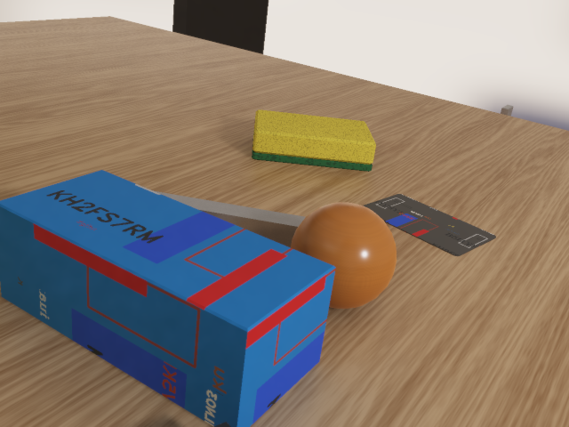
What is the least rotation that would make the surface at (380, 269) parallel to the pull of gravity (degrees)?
13°.

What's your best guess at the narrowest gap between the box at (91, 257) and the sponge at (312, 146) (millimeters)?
200mm.

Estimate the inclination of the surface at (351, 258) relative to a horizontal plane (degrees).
63°.

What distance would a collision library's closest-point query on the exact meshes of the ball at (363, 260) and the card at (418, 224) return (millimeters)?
83mm.

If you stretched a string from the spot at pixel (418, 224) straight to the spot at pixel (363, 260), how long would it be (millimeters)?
153mm.

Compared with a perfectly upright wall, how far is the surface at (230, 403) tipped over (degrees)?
0°.

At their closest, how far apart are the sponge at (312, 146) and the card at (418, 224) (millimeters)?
48mm.

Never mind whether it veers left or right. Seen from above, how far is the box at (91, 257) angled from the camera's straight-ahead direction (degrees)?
60°.

